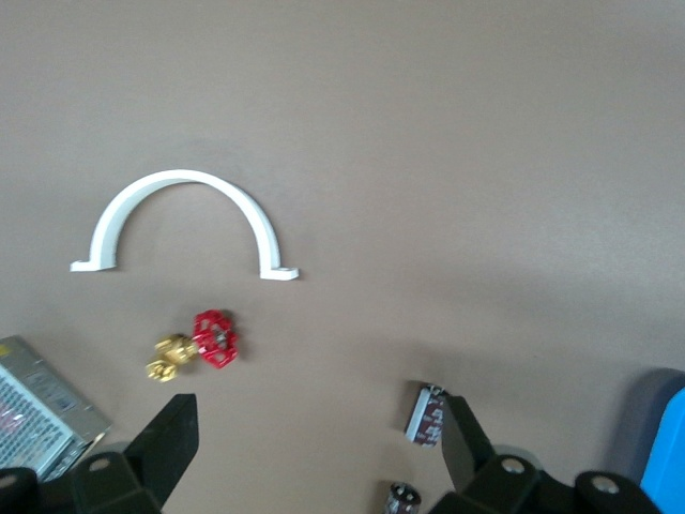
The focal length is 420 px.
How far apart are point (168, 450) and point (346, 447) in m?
0.294

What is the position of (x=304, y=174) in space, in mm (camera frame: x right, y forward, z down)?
(-37, 374, -79)

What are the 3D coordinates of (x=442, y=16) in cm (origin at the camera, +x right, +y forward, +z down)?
(8.4, 35.9, -21.3)

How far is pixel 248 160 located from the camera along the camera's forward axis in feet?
1.235

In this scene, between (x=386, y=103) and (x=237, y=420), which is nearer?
(x=386, y=103)

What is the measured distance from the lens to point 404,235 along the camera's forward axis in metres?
0.374

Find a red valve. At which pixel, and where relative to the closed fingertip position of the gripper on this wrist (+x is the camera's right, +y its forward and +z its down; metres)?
[215, 338], offset (-0.101, 0.189, 0.004)

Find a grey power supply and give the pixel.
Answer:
(42,407)

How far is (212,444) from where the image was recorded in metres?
0.399

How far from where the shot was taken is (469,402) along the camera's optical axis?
1.251 feet

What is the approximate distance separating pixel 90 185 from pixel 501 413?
0.438m

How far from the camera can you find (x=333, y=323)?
383mm

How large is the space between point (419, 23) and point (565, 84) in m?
0.138

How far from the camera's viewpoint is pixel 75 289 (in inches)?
15.57

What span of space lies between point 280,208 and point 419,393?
0.690 feet

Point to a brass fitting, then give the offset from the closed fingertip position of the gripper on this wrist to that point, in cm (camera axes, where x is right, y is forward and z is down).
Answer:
[169,357], offset (-14.4, 19.8, 2.2)

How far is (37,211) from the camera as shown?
39.2cm

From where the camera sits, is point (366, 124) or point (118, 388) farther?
point (118, 388)

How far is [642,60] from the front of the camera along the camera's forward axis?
0.352 meters

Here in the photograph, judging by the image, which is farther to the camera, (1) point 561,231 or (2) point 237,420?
(2) point 237,420
